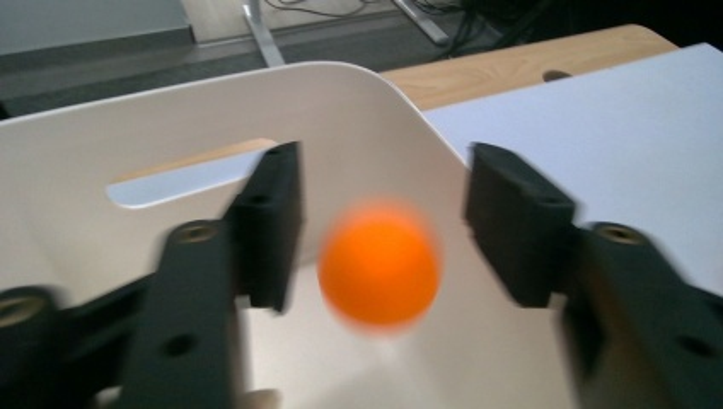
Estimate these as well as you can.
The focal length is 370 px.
What distance separates the surface at column 263, row 26 from the camera?
[a] 3.8 metres [b] 1.1 metres [c] 1.6 metres [d] 2.5 metres
c

What distance separates the surface at column 215, row 201 from the camera, in metres? Roughly is fine.
0.2 metres

What distance separates the surface at column 79, row 33 from the camera?
[a] 0.8 metres [b] 0.4 metres [c] 0.2 metres [d] 1.4 metres
d

